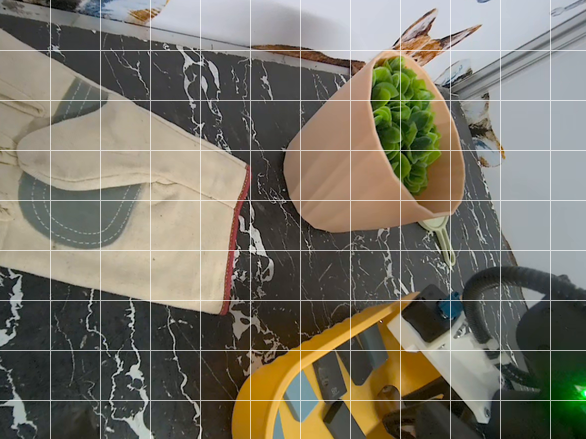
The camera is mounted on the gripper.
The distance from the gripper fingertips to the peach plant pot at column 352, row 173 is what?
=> Looks like 197 mm.
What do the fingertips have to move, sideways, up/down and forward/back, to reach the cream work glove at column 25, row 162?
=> The move is 143 mm to the left, 31 mm up and 138 mm forward.
